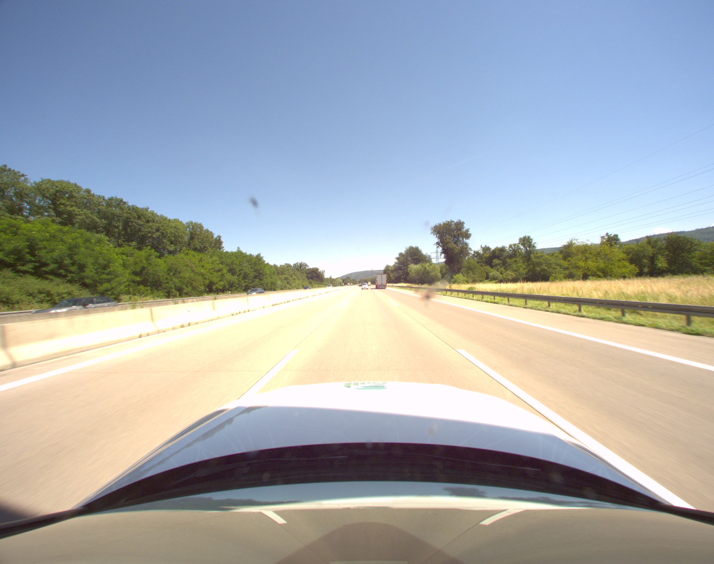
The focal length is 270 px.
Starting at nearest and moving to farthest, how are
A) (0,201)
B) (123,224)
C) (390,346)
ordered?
1. (390,346)
2. (0,201)
3. (123,224)

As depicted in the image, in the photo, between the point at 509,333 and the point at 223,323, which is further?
the point at 223,323

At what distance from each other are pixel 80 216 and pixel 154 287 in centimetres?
4141

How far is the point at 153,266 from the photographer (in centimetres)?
3853

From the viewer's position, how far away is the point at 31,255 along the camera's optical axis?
28.5 meters

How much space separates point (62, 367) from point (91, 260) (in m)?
35.6

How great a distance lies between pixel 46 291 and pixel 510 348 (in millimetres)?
38821

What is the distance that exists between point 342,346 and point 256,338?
267 cm

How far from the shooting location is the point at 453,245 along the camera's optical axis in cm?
7986

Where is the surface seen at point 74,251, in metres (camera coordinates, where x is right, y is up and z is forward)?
(-32.53, 3.30, 30.22)

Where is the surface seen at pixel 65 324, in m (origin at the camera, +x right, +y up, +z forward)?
(-6.94, -1.02, 6.24)

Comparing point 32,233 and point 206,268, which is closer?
point 32,233

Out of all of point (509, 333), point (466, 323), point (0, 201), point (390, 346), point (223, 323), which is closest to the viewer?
point (390, 346)

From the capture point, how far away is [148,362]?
5359 millimetres

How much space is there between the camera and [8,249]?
26654mm

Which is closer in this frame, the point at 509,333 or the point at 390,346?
the point at 390,346

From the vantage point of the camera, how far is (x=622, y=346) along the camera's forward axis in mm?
5972

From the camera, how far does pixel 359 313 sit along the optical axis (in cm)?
1320

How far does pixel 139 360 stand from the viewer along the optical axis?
5544 mm

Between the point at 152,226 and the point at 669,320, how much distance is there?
100194 millimetres

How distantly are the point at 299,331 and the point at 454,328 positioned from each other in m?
5.02

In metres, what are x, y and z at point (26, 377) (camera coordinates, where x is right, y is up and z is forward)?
(-5.67, -1.63, 4.51)

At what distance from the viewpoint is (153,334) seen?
8.46m
